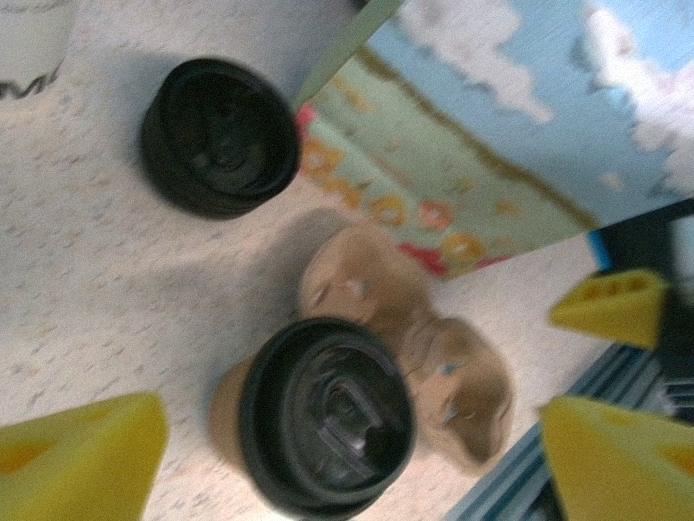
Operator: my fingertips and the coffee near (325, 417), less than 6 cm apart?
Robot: nope
